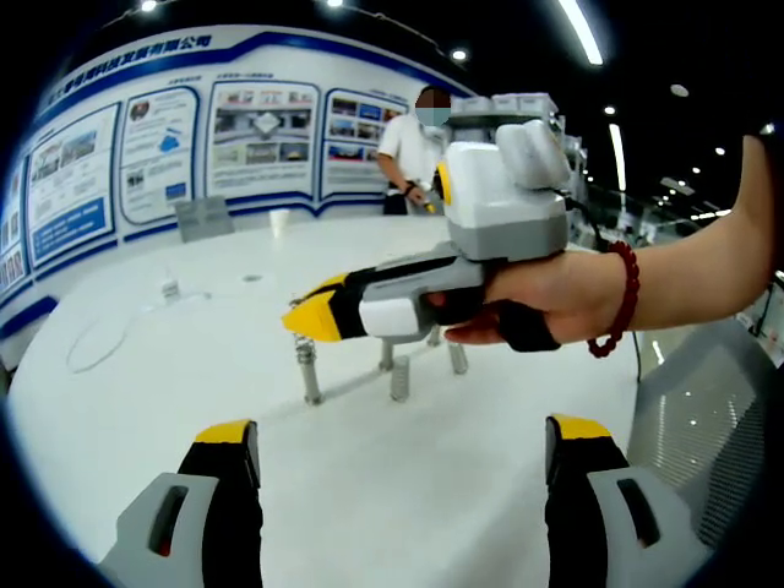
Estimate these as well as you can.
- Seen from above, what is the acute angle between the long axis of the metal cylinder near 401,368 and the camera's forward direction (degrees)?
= 1
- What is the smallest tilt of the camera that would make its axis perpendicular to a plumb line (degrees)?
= 24
